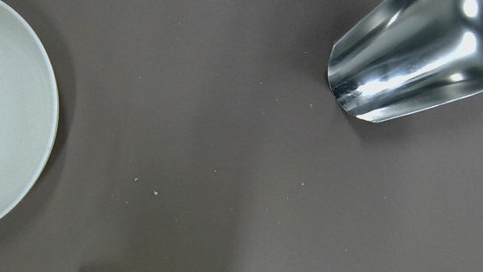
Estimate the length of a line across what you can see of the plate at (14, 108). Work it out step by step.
True size: about 15.2 cm
Opposite edges: (13, 10), (13, 207)
Apparent size = 207 - 10 = 197 px
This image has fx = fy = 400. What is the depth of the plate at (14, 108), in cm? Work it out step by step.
Depth = focal length * true size / apparent size = 400 * 15.2 / 197 = 30.9 cm
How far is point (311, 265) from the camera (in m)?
0.318
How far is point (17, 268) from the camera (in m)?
0.328
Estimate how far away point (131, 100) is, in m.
0.329
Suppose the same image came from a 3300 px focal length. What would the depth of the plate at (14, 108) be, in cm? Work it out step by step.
Depth = focal length * true size / apparent size = 3300 * 15.2 / 197 = 254.6 cm
